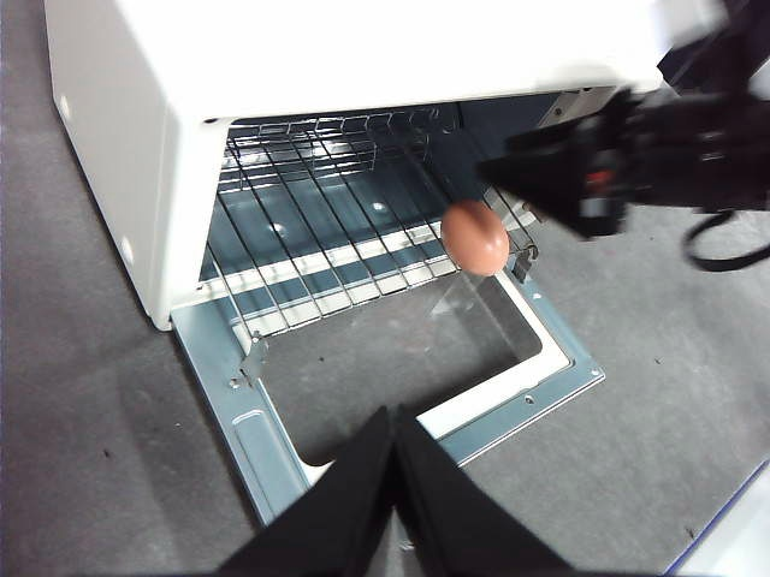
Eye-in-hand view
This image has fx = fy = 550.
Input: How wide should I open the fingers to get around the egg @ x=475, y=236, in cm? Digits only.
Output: 5.0
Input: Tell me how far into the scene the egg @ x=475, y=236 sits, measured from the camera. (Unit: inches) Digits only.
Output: 15.2
